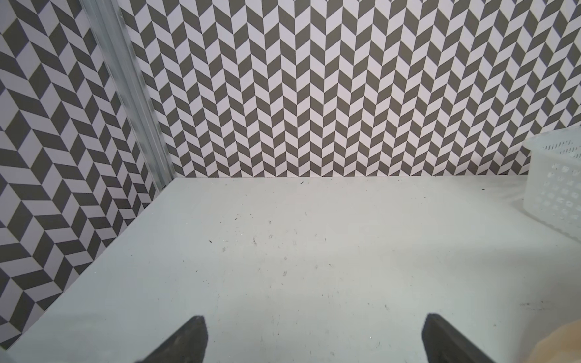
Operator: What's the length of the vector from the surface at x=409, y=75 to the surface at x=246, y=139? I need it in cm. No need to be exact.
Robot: 33 cm.
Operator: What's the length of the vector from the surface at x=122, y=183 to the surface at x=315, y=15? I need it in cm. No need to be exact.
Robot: 44 cm.
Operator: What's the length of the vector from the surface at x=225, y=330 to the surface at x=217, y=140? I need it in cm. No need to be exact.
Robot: 35 cm.
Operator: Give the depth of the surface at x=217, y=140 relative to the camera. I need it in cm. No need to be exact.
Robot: 48 cm.
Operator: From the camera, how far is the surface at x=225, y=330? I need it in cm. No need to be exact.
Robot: 21 cm.
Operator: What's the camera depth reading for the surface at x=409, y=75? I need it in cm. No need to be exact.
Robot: 41 cm.
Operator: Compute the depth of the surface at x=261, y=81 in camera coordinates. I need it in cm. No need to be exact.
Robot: 42 cm.
